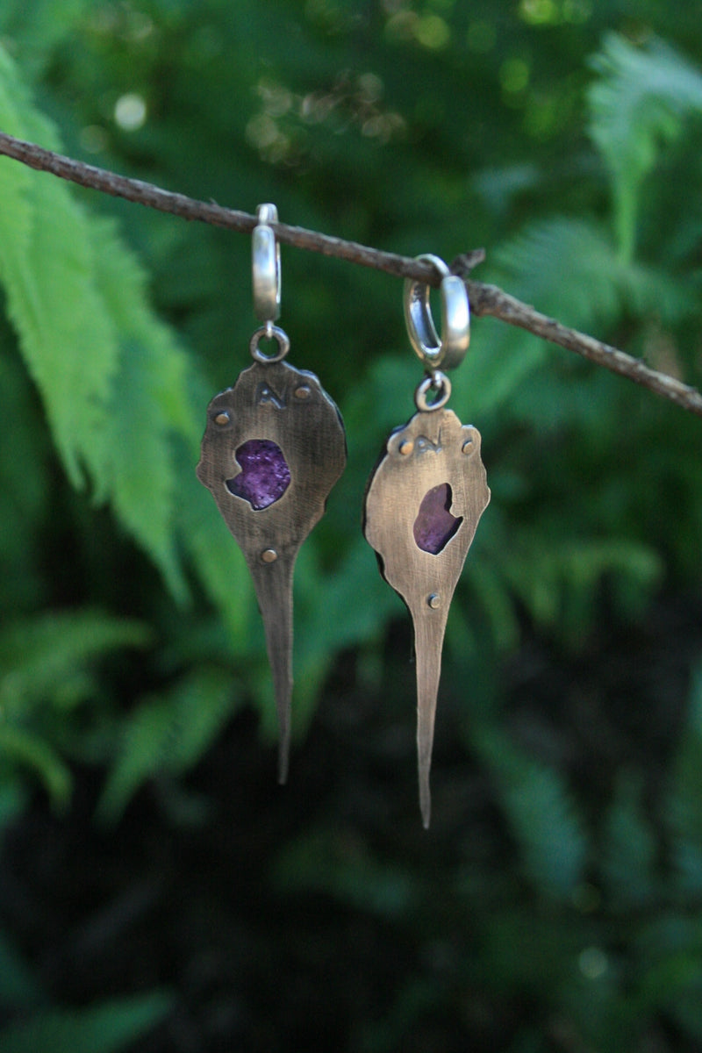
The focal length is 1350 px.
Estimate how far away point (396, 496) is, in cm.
14.0
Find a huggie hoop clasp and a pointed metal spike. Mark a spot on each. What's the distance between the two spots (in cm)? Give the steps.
Huggie hoop clasp: at (265, 265), depth ≈ 13.5 cm
Pointed metal spike: at (277, 635), depth ≈ 14.3 cm
Offset across the image ≈ 3.8 cm
Depth offset = 14.3 − 13.5 = 0.8 cm
Straight-line distance = √(offset across the image² + depth offset²) = √(3.8² + 0.8²) = 3.9 cm
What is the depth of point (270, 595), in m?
0.144
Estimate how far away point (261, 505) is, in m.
0.144
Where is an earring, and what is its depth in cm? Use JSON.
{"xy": [273, 465], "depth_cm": 14.4}
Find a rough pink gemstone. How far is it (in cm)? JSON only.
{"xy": [260, 474], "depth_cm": 14.4}
